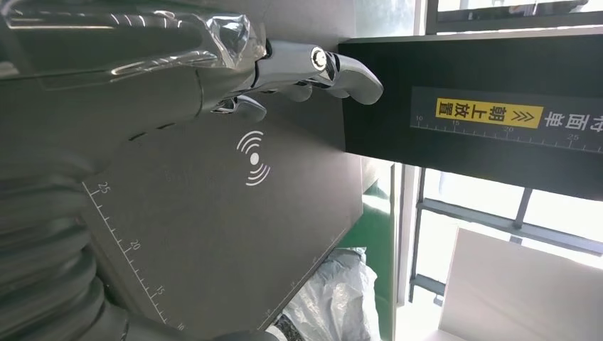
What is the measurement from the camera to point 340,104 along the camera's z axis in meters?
0.390

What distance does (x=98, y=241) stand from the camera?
0.626 feet
